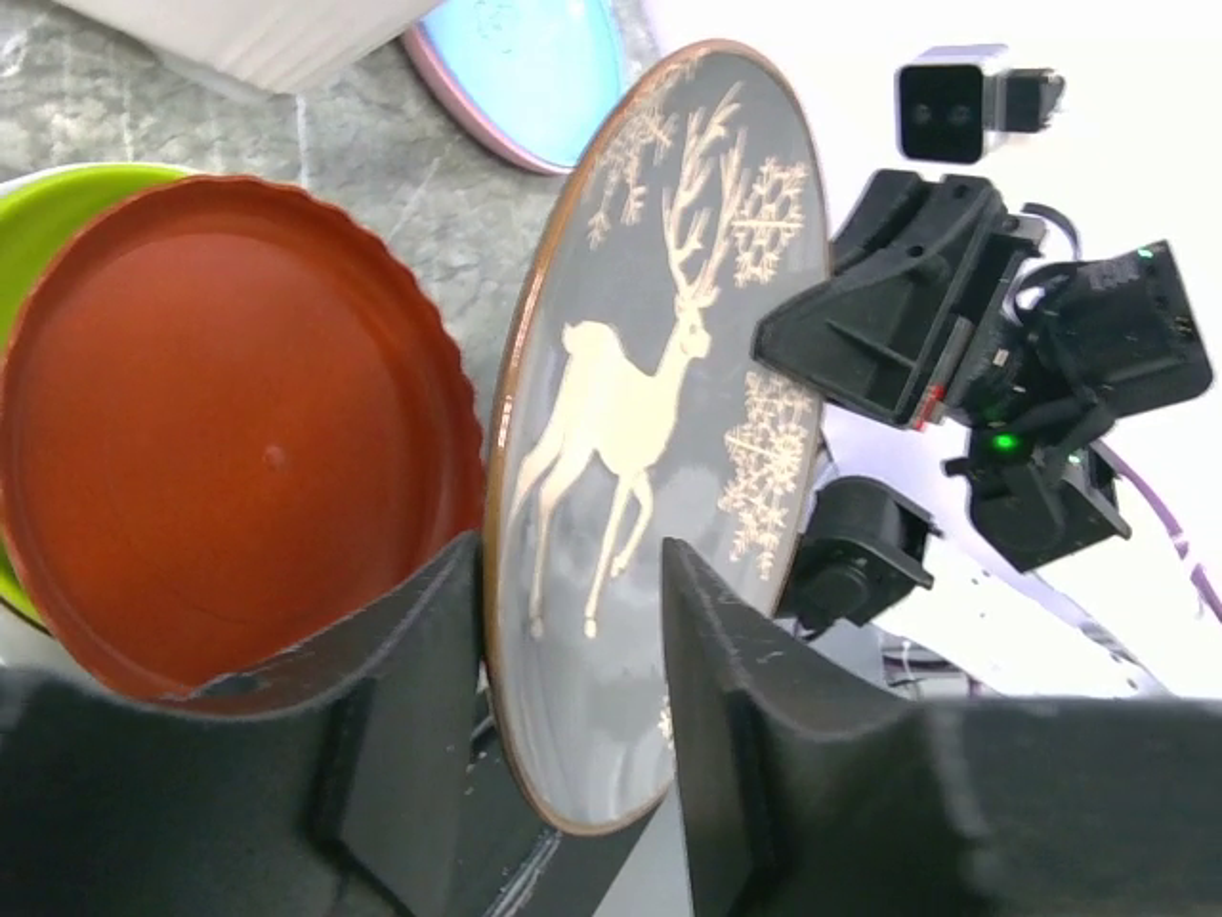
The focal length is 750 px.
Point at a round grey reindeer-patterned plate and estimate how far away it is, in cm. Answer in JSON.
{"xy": [642, 434], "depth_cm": 20.6}
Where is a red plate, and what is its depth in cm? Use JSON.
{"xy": [239, 430], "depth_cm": 23.8}
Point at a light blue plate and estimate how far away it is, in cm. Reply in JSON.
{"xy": [527, 71], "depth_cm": 48.7}
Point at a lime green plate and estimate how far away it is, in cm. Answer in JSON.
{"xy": [58, 205], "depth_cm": 19.8}
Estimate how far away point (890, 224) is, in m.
0.304
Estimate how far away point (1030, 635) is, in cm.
45.3
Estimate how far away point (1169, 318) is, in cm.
31.1
